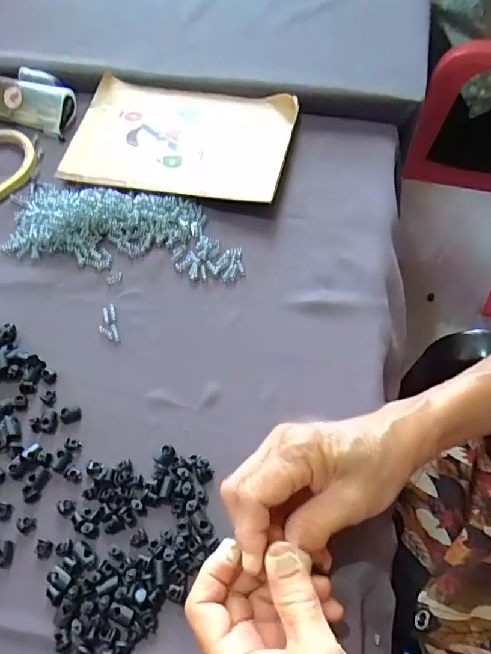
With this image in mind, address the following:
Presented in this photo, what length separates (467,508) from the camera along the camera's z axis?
375mm

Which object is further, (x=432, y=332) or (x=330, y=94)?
(x=432, y=332)

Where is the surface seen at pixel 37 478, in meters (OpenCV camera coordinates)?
(-0.139, 0.101, 0.306)

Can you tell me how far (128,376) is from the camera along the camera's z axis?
0.357 metres

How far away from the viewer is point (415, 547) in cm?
36.8

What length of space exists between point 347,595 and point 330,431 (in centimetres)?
10.4

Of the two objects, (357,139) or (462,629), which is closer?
(462,629)

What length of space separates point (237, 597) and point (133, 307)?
9.15 inches

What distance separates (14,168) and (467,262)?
1.250m

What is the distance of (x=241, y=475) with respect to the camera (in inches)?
10.58

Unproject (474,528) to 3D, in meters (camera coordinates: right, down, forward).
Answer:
(0.163, 0.145, 0.346)

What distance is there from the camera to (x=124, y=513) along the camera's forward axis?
29.5 centimetres

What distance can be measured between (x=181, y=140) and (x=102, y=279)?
0.172 meters

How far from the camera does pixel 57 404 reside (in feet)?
1.124

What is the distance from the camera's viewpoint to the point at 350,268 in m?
0.414

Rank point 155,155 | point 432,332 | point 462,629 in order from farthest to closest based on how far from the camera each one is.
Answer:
point 432,332, point 155,155, point 462,629

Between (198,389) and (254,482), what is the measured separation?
0.117m

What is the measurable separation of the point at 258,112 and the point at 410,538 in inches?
16.41

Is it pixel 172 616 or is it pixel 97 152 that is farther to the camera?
pixel 97 152

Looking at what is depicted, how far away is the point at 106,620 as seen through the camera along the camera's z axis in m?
0.261

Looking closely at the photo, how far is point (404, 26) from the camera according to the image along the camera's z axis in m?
0.622

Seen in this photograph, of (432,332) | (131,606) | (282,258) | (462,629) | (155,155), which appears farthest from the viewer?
(432,332)

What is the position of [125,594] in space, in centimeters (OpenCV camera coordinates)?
(-7.0, 15.7, 26.7)
